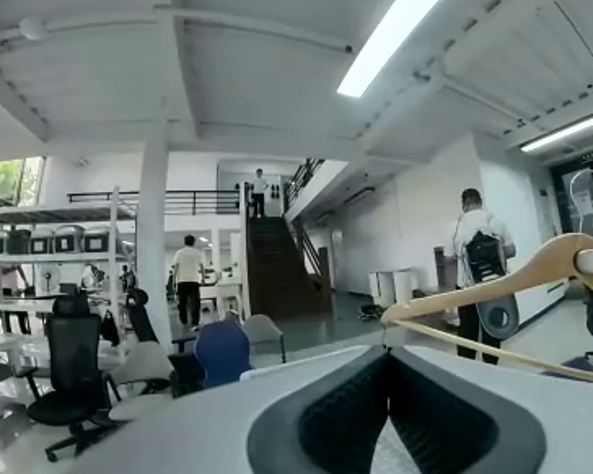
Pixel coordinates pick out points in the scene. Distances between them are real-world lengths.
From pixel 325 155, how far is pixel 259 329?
84.11 inches

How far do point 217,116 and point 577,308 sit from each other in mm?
5593

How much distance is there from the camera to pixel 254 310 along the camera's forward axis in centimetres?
467.6

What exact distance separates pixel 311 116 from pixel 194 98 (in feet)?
3.972

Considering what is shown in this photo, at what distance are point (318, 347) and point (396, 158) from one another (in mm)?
2714

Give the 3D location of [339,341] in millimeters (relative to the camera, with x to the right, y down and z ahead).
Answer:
(474, 1284, 2878)

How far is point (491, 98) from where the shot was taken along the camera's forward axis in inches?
71.88

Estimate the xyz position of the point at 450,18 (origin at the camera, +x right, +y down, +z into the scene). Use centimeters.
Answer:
(93.4, -155.4, 111.4)

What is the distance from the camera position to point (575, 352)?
4.093ft

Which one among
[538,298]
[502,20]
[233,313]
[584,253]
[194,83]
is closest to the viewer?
[584,253]

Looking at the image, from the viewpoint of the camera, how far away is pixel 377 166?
13.031 ft

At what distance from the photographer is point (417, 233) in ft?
11.881

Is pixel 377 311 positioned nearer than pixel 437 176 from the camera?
No

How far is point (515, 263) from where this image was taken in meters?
2.345

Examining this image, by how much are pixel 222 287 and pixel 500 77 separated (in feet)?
16.010

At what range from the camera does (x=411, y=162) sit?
3208 mm

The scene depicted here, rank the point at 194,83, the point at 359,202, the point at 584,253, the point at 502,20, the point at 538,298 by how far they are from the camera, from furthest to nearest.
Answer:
the point at 359,202 → the point at 538,298 → the point at 194,83 → the point at 502,20 → the point at 584,253

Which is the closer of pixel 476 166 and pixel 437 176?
pixel 476 166

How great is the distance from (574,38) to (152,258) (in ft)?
14.196

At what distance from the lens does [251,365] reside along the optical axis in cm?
205.0

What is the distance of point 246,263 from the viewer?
14.855ft

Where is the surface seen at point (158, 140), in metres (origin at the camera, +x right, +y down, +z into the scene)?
(-1.535, -0.996, 2.591)

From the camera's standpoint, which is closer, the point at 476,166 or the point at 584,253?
the point at 584,253
